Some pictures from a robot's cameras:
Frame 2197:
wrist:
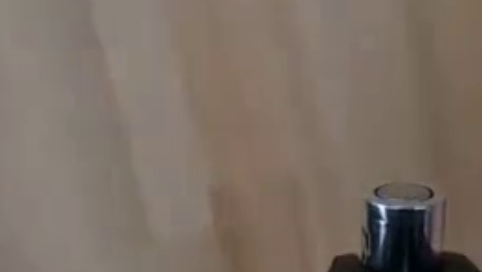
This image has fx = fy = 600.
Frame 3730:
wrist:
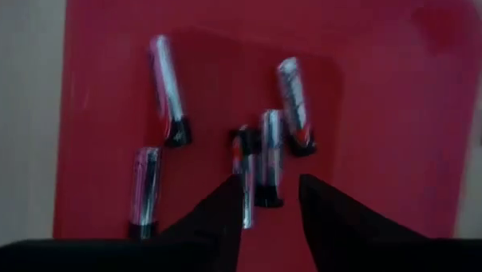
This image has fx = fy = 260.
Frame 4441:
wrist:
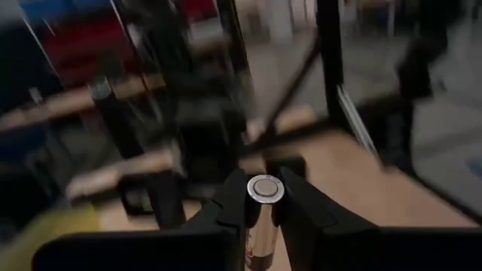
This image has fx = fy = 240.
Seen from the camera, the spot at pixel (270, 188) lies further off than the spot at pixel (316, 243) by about 25 millimetres.
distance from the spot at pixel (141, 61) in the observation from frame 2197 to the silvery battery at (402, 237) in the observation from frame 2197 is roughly 101 millimetres
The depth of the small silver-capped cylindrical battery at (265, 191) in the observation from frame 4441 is 85 millimetres.
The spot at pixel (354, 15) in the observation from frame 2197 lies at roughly 142 millimetres from the camera.
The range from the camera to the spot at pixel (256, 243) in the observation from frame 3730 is 139 millimetres.
